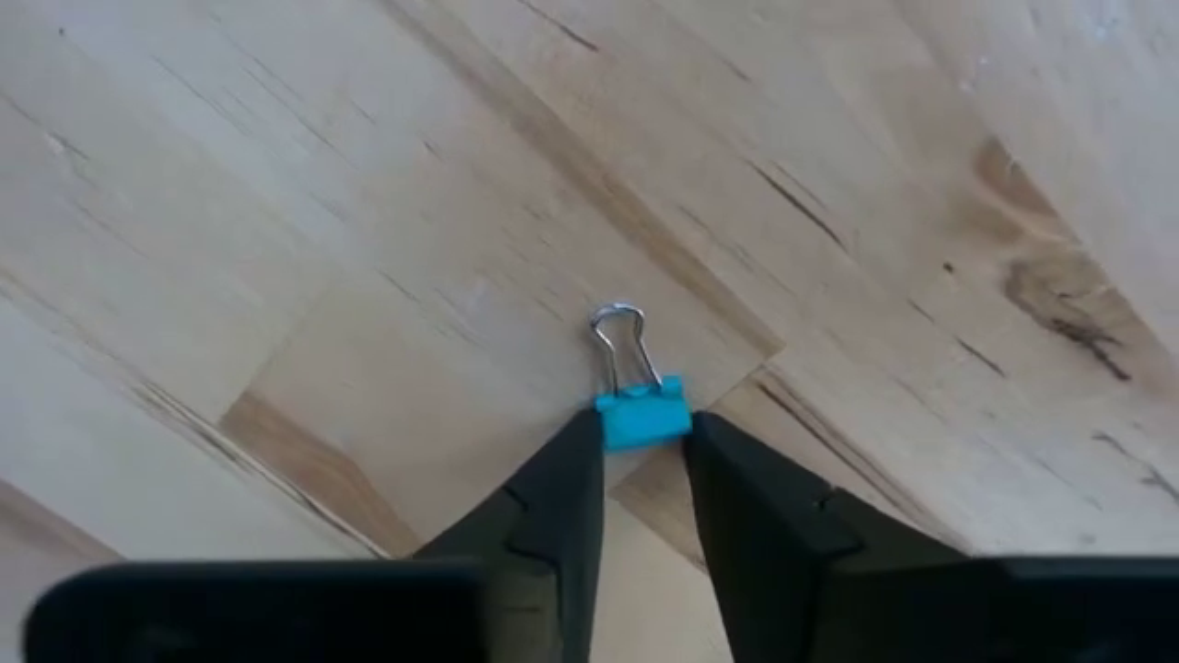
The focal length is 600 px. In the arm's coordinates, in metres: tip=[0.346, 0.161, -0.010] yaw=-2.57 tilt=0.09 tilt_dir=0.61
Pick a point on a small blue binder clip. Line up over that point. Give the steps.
Small blue binder clip: at (643, 413)
Spot straight below the gripper: (660, 435)
Offset right in the image ≈ -0.002 m
Offset up in the image ≈ 0.007 m
Image right, in the arm's axes = (cos(yaw), sin(yaw)) = (cos(-2.57), sin(-2.57)) = (-0.841, -0.541)
Image up, in the arm's axes = (-sin(yaw), cos(yaw)) = (0.541, -0.841)
Move = offset right × image right + offset up × image up = -0.002 × (-0.841, -0.541) + 0.007 × (0.541, -0.841) = (0.005, -0.005) m
Goal = tip + move = (0.346, 0.161) + (0.005, -0.005) = (0.351, 0.156) m
Length of the move = √(0.005² + (-0.005)²) = 0.007 m
Already lined up (within 0.02 m)? 0.007 < 0.02, so yes
